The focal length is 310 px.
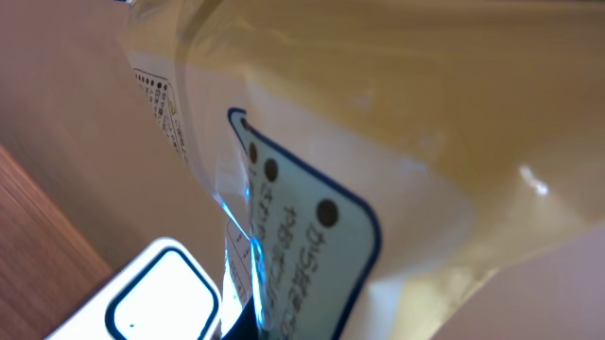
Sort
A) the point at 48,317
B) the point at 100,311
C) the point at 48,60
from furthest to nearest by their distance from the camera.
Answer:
the point at 48,60, the point at 48,317, the point at 100,311

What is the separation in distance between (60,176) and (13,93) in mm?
84

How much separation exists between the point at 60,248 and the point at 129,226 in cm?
5.8

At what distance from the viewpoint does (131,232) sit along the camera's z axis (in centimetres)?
31.3

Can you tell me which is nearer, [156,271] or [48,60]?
[156,271]

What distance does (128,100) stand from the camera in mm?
292

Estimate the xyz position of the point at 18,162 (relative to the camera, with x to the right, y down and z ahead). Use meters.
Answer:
(-0.268, -0.006, 0.289)

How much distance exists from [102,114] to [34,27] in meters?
0.091

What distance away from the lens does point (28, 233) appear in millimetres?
254

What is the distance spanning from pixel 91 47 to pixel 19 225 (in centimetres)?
16.6

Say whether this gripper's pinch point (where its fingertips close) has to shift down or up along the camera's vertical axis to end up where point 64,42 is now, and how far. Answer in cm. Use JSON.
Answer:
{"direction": "up", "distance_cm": 15.1}

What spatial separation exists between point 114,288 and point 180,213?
4.58 inches

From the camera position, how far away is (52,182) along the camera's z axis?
0.296 meters

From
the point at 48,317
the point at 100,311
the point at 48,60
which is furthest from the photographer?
the point at 48,60

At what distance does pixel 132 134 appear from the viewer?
29.7cm

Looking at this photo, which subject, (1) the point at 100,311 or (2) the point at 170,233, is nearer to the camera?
(1) the point at 100,311

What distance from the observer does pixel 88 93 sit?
28.6 cm

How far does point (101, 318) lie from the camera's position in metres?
0.187

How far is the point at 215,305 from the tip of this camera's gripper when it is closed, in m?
0.212

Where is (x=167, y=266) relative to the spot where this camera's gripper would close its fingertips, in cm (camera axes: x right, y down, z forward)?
(-10.7, 4.4, 15.3)

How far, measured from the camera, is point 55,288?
0.246 metres

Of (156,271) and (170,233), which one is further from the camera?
(170,233)

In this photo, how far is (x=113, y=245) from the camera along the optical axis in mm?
312

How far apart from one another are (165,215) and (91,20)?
195mm

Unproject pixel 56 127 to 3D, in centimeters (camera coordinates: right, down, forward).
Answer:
(-23.1, -3.9, 28.9)

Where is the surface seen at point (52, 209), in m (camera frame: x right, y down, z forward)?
(-0.238, 0.038, 0.293)
